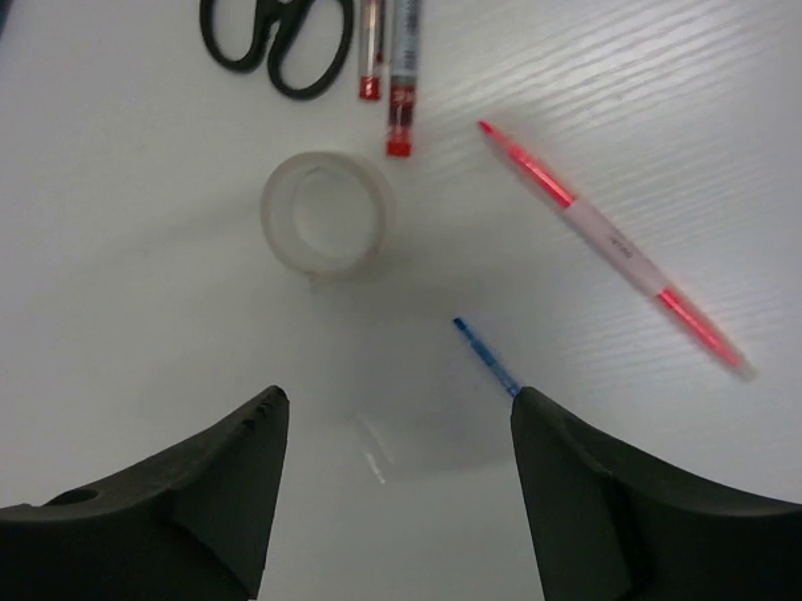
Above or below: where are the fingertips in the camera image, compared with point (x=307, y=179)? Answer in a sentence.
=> The fingertips appear below point (x=307, y=179) in the camera image.
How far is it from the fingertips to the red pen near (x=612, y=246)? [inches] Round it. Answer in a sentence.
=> From the end effector fingertips to the red pen near (x=612, y=246) it is 4 in.
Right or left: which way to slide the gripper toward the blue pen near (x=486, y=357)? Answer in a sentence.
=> The side of the gripper that the blue pen near (x=486, y=357) is on is the right.
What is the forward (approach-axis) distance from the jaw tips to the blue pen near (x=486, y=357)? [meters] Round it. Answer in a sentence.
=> The gripper's remaining advance to be level with the blue pen near (x=486, y=357) is 0.05 m.
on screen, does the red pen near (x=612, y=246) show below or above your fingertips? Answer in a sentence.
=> The red pen near (x=612, y=246) appears above the fingertips in the picture.
